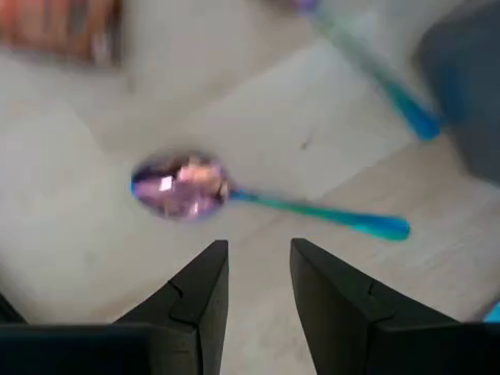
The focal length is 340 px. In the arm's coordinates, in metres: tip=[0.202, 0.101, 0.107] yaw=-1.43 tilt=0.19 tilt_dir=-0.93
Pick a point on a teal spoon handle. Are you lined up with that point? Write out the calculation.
Teal spoon handle: at (385, 227)
Spot straight below the gripper: (212, 174)
Error right in the image: about 0.128 m
Error up in the image: about -0.043 m
Image right, in the arm's axes = (cos(yaw), sin(yaw)) = (cos(-1.43), sin(-1.43)) = (0.140, -0.990)
Image up, in the arm's axes = (-sin(yaw), cos(yaw)) = (0.990, 0.140)
Move = error right * image right + error up * image up = 0.128 * (0.140, -0.990) + (-0.043) * (0.990, 0.140) = (-0.025, -0.133) m
Target = tip + move = (0.202, 0.101) + (-0.025, -0.133) = (0.177, -0.032) m
Length of the move = sqrt((-0.025)^2 + (-0.133)^2) = 0.135 m
Lined up (within 0.02 m)? 0.135 >= 0.02, so no
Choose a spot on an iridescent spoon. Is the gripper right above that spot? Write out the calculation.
Iridescent spoon: at (182, 186)
Spot straight below the gripper: (212, 174)
Error right in the image: about -0.020 m
Error up in the image: about -0.006 m
Image right, in the arm's axes = (cos(yaw), sin(yaw)) = (cos(-1.43), sin(-1.43)) = (0.140, -0.990)
Image up, in the arm's axes = (-sin(yaw), cos(yaw)) = (0.990, 0.140)
Move = error right * image right + error up * image up = -0.020 * (0.140, -0.990) + (-0.006) * (0.990, 0.140) = (-0.009, 0.019) m
Target = tip + move = (0.202, 0.101) + (-0.009, 0.019) = (0.193, 0.120) m
Length of the move = sqrt((-0.009)^2 + 0.019^2) = 0.021 m
Lined up (within 0.02 m)? 0.021 >= 0.02, so no
